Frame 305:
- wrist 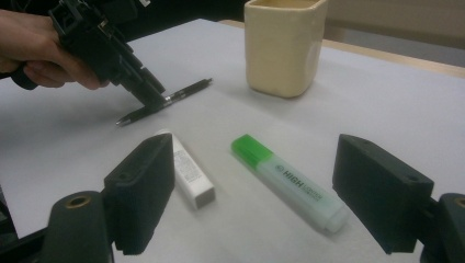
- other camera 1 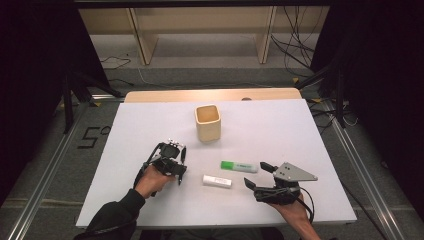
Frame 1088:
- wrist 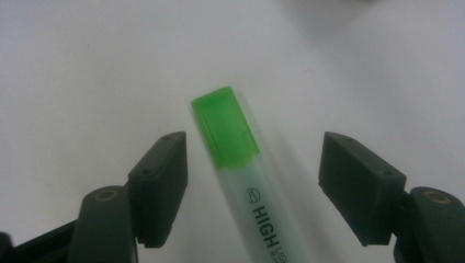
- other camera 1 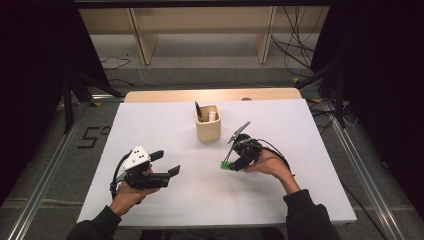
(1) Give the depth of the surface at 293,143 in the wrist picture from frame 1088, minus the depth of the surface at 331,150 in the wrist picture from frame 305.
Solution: -10.6 centimetres.
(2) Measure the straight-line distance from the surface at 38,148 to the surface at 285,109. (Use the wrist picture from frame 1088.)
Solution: Around 14.8 centimetres.
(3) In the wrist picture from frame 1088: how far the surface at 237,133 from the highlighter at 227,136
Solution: Around 0.5 centimetres.
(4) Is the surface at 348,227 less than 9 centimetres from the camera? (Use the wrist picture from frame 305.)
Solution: Nope.
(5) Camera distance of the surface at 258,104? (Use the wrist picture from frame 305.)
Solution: Around 31.2 centimetres.
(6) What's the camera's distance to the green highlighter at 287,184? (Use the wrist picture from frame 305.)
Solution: Around 19.8 centimetres.
